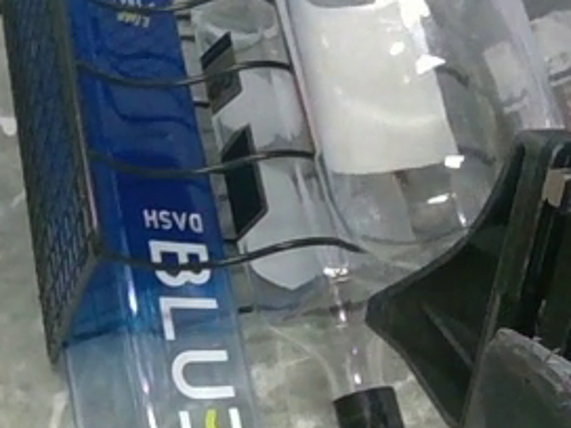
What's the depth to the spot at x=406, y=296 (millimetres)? 333 millimetres.
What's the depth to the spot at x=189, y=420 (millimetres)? 354 millimetres.
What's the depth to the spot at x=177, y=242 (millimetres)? 388 millimetres.
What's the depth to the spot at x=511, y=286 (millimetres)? 268 millimetres.
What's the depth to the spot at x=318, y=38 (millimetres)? 361 millimetres.
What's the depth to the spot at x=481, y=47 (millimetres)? 350 millimetres.
